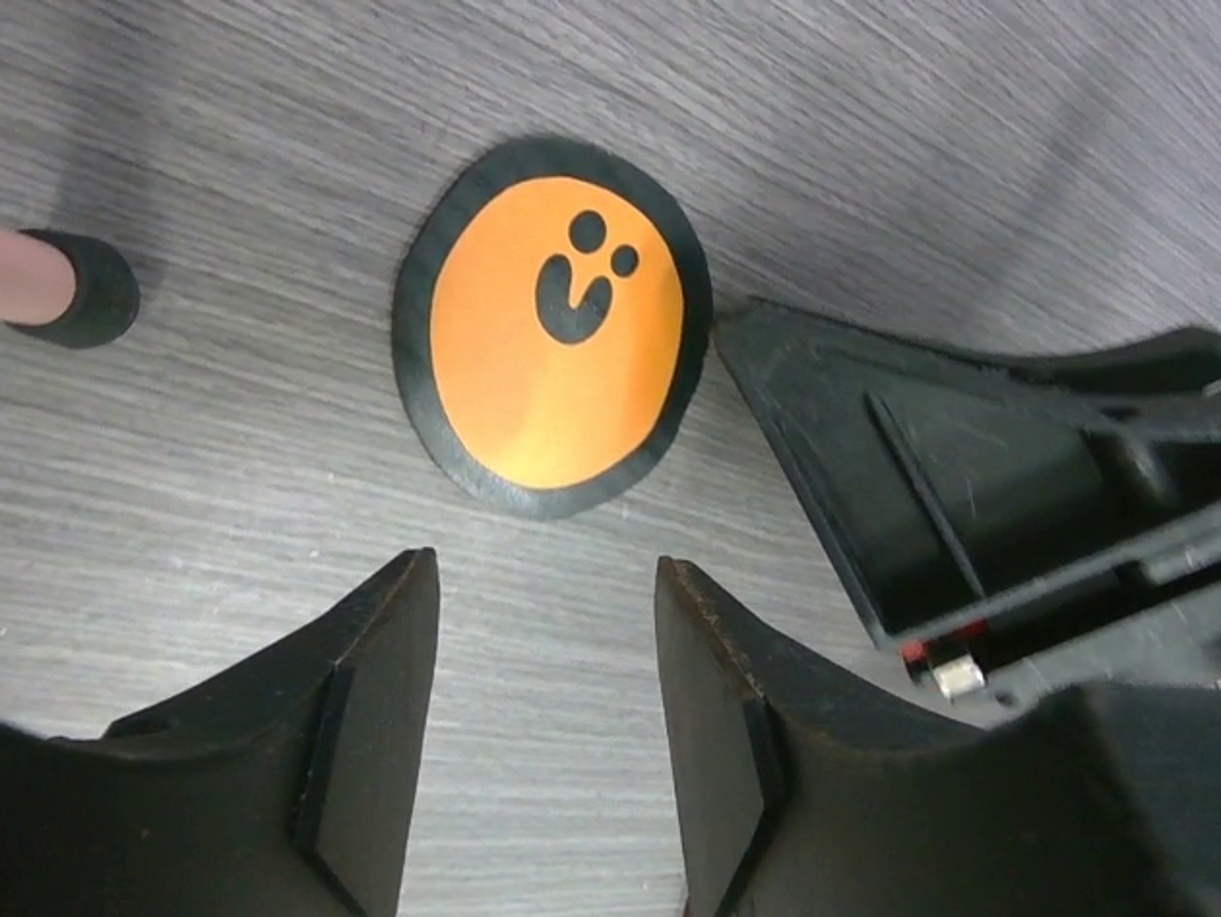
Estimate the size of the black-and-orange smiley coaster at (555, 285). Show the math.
True size ~ 8.6 cm
Edge pixels: (468, 489), (630, 165)
Size in the image = sqrt((630 - 468)**2 + (489 - 165)**2) = 362 px
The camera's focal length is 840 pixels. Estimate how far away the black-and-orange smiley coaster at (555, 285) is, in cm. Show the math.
Depth = focal length * true size / size in the image = 840 * 8.6 / 362 = 20.0 cm
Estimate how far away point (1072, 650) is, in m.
0.170
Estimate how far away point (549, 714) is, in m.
0.244
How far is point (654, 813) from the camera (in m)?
0.278
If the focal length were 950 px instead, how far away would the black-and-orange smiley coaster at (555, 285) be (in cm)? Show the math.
Depth = focal length * true size / size in the image = 950 * 8.6 / 362 = 22.6 cm
